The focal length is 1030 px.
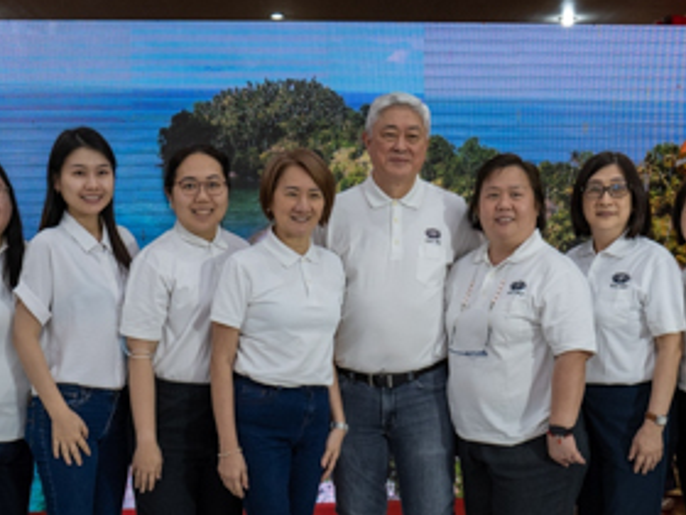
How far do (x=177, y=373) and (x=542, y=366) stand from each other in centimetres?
104

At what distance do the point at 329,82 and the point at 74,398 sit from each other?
349 cm

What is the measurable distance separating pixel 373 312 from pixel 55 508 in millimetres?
1076

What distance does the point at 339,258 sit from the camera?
303cm

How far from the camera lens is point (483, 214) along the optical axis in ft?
9.66

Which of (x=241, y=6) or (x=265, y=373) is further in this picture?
(x=241, y=6)

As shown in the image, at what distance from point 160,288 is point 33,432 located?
0.57 m

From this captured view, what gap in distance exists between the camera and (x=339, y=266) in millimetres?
2957

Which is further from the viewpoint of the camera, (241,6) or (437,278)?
(241,6)

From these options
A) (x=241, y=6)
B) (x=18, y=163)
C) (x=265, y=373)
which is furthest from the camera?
(x=241, y=6)

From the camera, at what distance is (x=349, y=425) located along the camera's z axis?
10.0ft

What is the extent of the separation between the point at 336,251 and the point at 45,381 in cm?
92

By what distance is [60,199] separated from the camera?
2965 mm

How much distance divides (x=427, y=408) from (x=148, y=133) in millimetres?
3448

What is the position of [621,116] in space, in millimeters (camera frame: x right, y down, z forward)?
(1611, -800, 6174)

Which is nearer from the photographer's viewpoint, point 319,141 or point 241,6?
point 319,141

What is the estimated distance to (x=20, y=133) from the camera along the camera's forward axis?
19.2 feet

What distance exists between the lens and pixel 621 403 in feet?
9.62

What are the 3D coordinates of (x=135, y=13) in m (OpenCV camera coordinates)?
(-1.44, -1.66, 7.32)

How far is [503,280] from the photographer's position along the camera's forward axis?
9.57 ft

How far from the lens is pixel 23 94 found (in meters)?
5.83

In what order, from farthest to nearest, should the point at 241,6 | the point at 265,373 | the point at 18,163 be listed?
the point at 241,6, the point at 18,163, the point at 265,373

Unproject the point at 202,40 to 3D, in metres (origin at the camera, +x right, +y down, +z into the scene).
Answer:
(-0.80, -1.21, 5.98)
